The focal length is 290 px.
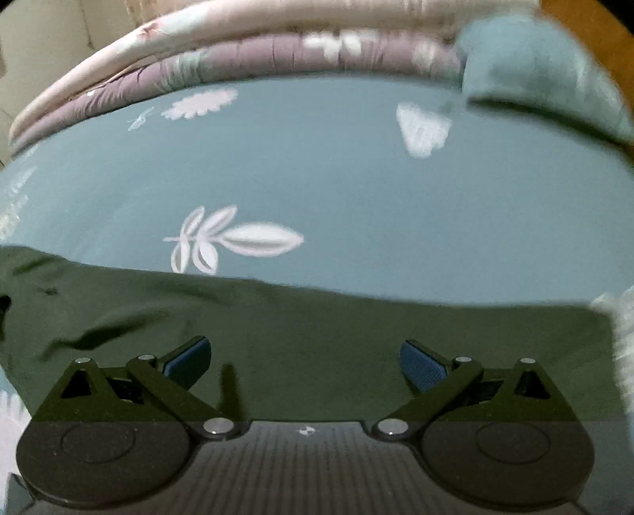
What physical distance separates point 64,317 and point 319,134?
33.5 cm

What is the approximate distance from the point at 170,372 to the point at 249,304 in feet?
0.313

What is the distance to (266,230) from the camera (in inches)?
9.31

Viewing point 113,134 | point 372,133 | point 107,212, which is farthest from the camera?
point 113,134

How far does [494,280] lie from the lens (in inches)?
7.55

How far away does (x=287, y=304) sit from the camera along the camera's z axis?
18.2cm

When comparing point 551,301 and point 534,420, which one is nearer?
point 534,420

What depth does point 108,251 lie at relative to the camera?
0.240 metres

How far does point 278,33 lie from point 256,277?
21.78 inches

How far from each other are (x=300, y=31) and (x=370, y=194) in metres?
0.469

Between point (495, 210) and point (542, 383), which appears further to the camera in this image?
point (495, 210)

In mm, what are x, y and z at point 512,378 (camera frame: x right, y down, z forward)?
(58, 30, 66)

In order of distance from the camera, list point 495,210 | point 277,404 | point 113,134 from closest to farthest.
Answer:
1. point 277,404
2. point 495,210
3. point 113,134

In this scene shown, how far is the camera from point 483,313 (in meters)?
0.175

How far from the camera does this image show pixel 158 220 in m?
0.259

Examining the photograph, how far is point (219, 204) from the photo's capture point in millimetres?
262

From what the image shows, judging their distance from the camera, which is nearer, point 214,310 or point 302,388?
point 302,388

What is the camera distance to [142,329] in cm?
18.0

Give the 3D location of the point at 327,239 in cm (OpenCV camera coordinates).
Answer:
(1.5, -2.6, 22.5)

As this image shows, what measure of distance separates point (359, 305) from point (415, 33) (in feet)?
1.884

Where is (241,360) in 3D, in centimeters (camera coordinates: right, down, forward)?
(-3.9, 5.1, 16.6)

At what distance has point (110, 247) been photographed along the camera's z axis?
0.795 feet

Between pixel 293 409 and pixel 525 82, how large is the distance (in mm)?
553
